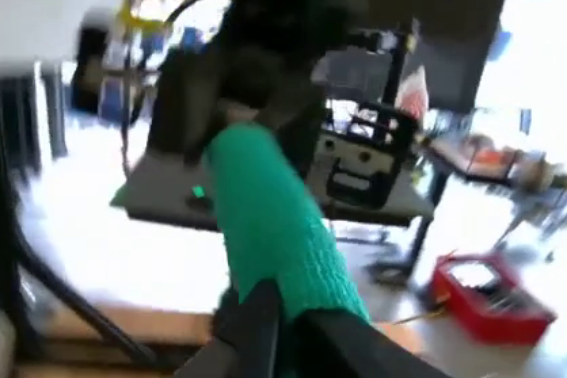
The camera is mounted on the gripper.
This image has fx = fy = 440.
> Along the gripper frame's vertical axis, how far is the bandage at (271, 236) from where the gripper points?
0.6in up
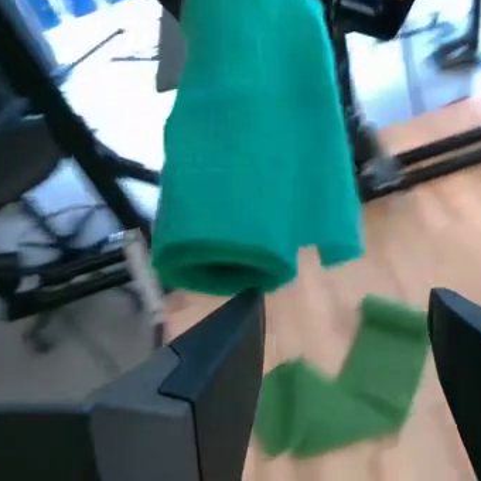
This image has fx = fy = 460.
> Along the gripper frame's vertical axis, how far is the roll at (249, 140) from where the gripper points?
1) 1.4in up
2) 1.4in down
1)
